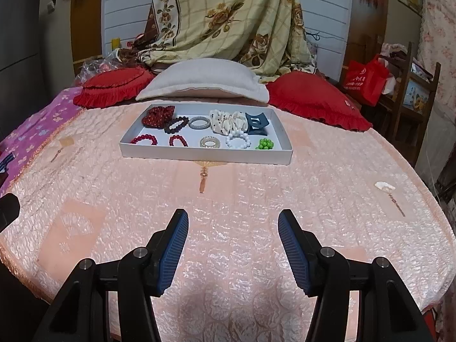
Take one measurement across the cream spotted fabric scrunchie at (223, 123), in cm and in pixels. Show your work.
Physical span ≈ 8.4 cm
Opposite edges: (210, 122), (247, 124)
Apparent span = √((247 − 210)² + (124 − 122)²) = 37 px
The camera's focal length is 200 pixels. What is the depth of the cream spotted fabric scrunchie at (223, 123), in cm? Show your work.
Depth = focal length × physical span / apparent span = 200 × 8.4 / 37 = 45.4 cm
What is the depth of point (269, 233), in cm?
24.7
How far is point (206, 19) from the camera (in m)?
0.885
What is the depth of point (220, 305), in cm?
16.8
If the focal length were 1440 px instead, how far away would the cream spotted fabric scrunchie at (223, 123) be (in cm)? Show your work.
Depth = focal length × physical span / apparent span = 1440 × 8.4 / 37 = 326.9 cm
